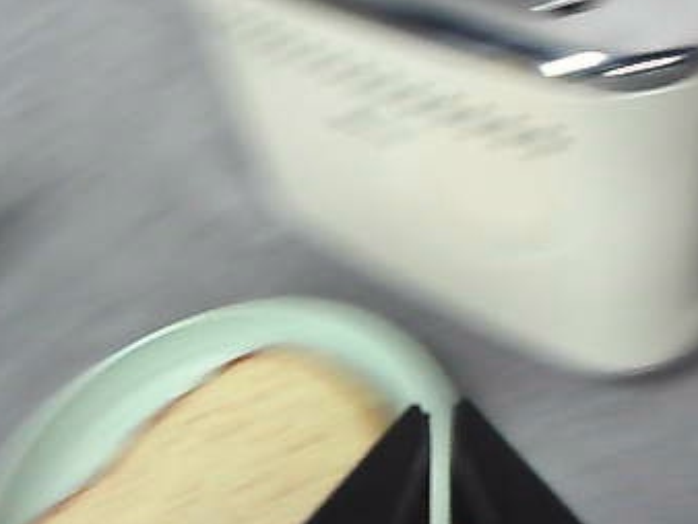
(1) Which one is less deep in the scene, the surface at (604, 423) or the surface at (647, 273)?
Solution: the surface at (647, 273)
(2) How much farther off is the surface at (17, 230) than the bread at (174, 522)?
Solution: 17.6 centimeters
(3) What's the z-distance of the toaster at (461, 172) from the camera?
Solution: 34.0 centimeters
(4) What's the depth to the plate at (29, 469)?
Solution: 42.6 centimeters
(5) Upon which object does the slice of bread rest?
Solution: A pale green plate
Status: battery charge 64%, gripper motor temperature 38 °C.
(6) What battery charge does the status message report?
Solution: 64%
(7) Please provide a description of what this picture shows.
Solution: A blurred close view shows a slice of bread on a pale green plate beside a cream toaster with a shiny metal top, on a grey surface, with dark gripper tips at the bottom edge.
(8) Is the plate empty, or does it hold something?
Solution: It holds something
